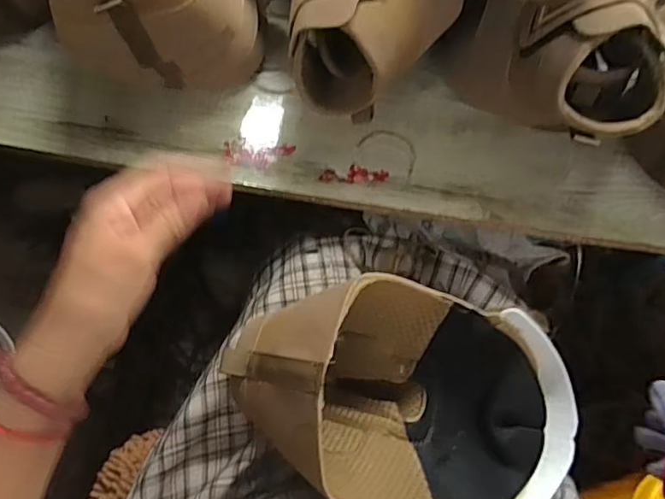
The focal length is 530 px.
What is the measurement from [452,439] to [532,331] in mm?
111

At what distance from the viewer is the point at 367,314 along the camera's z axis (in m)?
0.438

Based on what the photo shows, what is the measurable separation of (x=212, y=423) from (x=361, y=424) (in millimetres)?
126

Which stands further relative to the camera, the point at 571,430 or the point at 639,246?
the point at 639,246

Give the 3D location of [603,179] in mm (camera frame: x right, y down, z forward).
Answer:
(263, -72, 587)

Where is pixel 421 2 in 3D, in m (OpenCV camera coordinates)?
(0.070, -0.206, 0.456)

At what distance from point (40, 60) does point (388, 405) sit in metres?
0.511

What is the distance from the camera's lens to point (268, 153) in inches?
21.07

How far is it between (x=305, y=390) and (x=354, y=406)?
0.110 meters

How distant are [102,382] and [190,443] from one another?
0.576 meters

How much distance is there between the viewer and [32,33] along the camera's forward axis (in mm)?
545

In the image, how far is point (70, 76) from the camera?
535mm

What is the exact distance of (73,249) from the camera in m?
0.260

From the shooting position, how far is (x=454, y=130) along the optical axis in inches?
22.74

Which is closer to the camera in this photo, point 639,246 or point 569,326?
point 639,246

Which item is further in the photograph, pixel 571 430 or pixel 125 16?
pixel 571 430

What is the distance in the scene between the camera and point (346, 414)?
17.84 inches

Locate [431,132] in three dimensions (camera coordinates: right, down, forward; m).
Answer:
(0.097, -0.123, 0.575)

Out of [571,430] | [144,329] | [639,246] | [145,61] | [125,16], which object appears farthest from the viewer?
[144,329]

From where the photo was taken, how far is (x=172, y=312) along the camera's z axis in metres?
0.990

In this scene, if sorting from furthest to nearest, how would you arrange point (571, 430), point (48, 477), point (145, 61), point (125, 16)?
1. point (571, 430)
2. point (145, 61)
3. point (125, 16)
4. point (48, 477)

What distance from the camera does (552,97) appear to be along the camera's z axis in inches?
18.23

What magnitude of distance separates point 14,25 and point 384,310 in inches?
19.68
